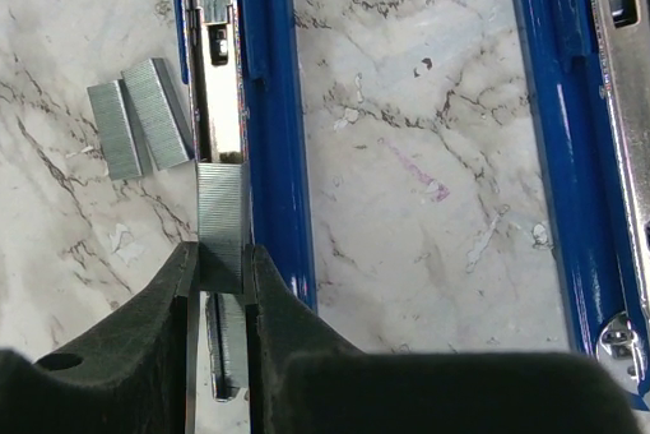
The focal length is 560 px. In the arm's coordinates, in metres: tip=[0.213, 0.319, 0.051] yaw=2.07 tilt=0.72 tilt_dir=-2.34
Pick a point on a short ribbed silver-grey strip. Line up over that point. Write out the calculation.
Short ribbed silver-grey strip: at (147, 79)
Going straight down, the gripper lands at: (262, 219)
Error right in the picture ~ -0.036 m
Error up in the picture ~ 0.047 m
Picture right, in the arm's axes = (cos(yaw), sin(yaw)) = (cos(2.07), sin(2.07)) = (-0.479, 0.878)
Picture up, in the arm's axes = (-sin(yaw), cos(yaw)) = (-0.878, -0.479)
Move = error right * picture right + error up * picture up = -0.036 * (-0.479, 0.878) + 0.047 * (-0.878, -0.479) = (-0.024, -0.054) m
New position = tip + move = (0.213, 0.319) + (-0.024, -0.054) = (0.189, 0.265) m
Distance to move = sqrt((-0.024)**2 + (-0.054)**2) = 0.059 m
Lined up to begin with (within 0.02 m)? 0.059 >= 0.02, so no
